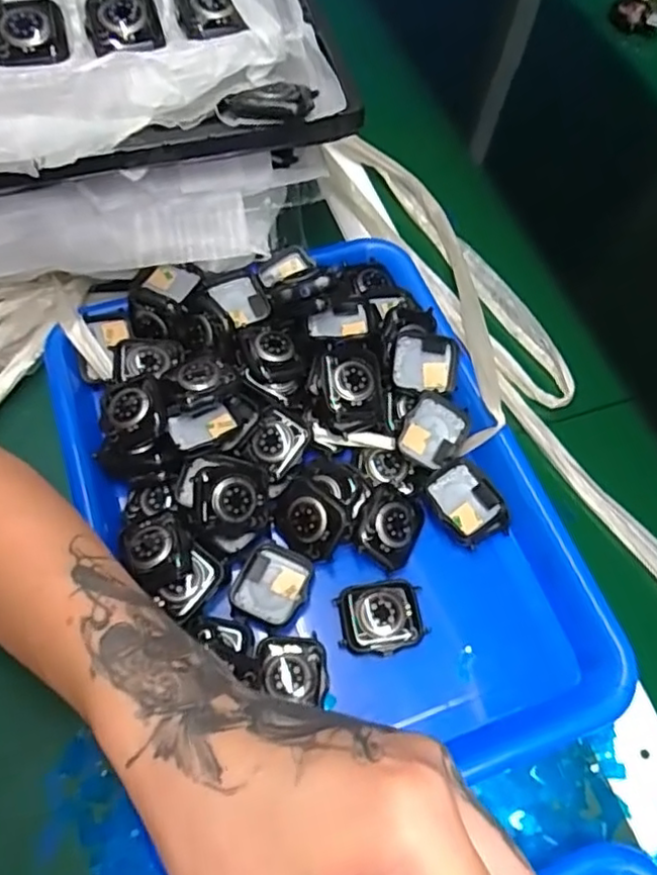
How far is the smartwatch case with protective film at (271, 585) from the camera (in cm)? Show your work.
Edges: (291, 551), (254, 619)
Physical size ~ 4.3 cm
Size in the image = sqrt((291 - 254)**2 + (619 - 551)**2) = 77 px
Focal length ~ 650 px
Depth = focal length * physical size / size in the image = 650 * 4.3 / 77 = 36.3 cm
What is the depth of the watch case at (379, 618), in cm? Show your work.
Edges: (339, 619), (422, 619)
Physical size ~ 4.5 cm
Size in the image = 422 - 339 = 83 px
Depth = focal length * physical size / size in the image = 650 * 4.5 / 83 = 35.2 cm
